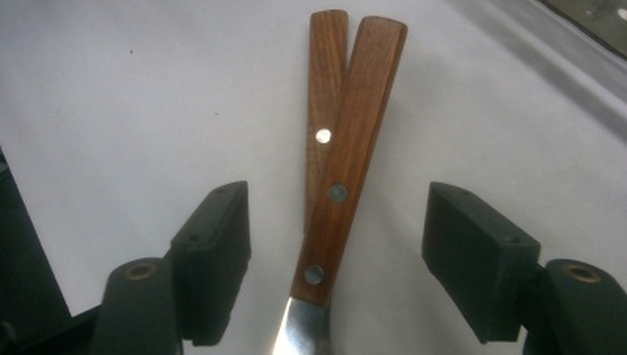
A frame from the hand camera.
the riveted handle @ (362, 112) depth estimate ... 11.3 cm.
the spot at pixel (432, 316) distance from lens ... 12.1 cm.
closer to camera (the spot at pixel (35, 189) vs the spot at pixel (333, 263)) ... The spot at pixel (333, 263).
estimated depth of the spot at pixel (84, 211) ... 15.3 cm.
